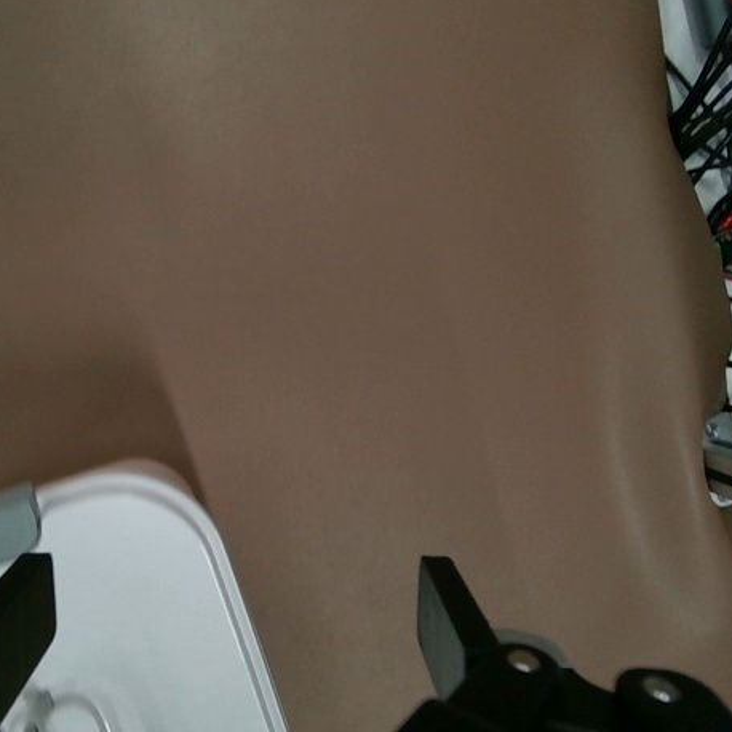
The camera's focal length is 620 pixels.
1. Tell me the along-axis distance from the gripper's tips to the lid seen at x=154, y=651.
164 mm forward.
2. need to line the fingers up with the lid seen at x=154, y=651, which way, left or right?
Confirmed: left.
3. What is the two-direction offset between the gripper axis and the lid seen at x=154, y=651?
Shift 56 mm left and 115 mm down.
